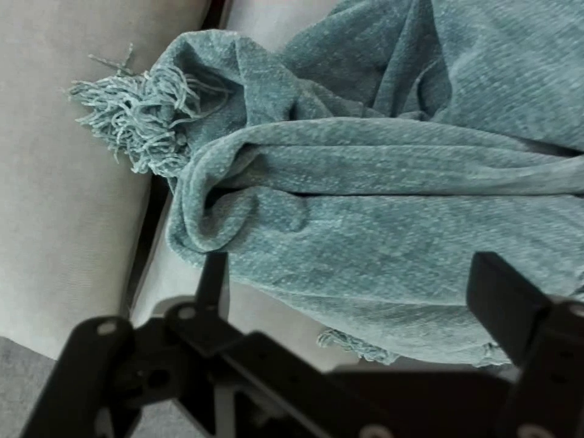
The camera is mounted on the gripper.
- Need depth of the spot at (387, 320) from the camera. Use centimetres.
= 30.4
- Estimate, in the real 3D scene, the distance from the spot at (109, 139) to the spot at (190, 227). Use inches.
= 8.4
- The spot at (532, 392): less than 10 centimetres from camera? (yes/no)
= Yes.
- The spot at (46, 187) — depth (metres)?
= 0.452
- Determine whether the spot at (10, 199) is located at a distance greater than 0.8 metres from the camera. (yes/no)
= No.
